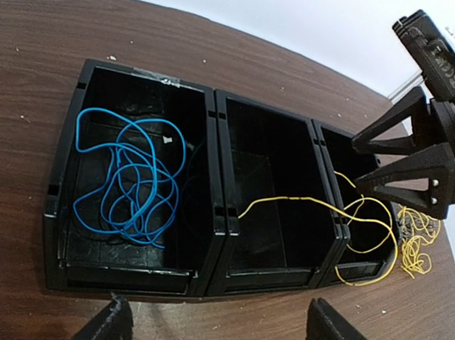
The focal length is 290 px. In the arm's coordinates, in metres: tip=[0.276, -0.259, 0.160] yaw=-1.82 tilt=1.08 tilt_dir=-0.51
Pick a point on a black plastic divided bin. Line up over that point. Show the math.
Black plastic divided bin: pixel (164, 277)
Going straight down, the gripper lands at: (139, 323)
Gap right in the image ~ 0.008 m
Gap up in the image ~ 0.034 m
Image right, in the arm's axes = (cos(yaw), sin(yaw)) = (cos(-1.82), sin(-1.82)) = (-0.247, -0.969)
Image up, in the arm's axes = (-sin(yaw), cos(yaw)) = (0.969, -0.247)
Move = gap right * image right + gap up * image up = 0.008 * (-0.247, -0.969) + 0.034 * (0.969, -0.247) = (0.031, -0.016) m
New position = tip + move = (0.276, -0.259) + (0.031, -0.016) = (0.307, -0.275) m
Length of the move = sqrt(0.031**2 + (-0.016)**2) = 0.035 m
Lined up to begin with (within 0.02 m)? 0.035 >= 0.02, so no
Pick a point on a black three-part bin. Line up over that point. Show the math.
Black three-part bin: pixel (252, 150)
Going straight down, the gripper lands at: (139, 323)
Gap right in the image ~ 0.108 m
Gap up in the image ~ 0.201 m
Image right, in the arm's axes = (cos(yaw), sin(yaw)) = (cos(-1.82), sin(-1.82)) = (-0.247, -0.969)
Image up, in the arm's axes = (-sin(yaw), cos(yaw)) = (0.969, -0.247)
Move = gap right * image right + gap up * image up = 0.108 * (-0.247, -0.969) + 0.201 * (0.969, -0.247) = (0.168, -0.154) m
New position = tip + move = (0.276, -0.259) + (0.168, -0.154) = (0.444, -0.413) m
Length of the move = sqrt(0.168**2 + (-0.154)**2) = 0.228 m
Lined up to begin with (within 0.02 m)? 0.228 >= 0.02, so no
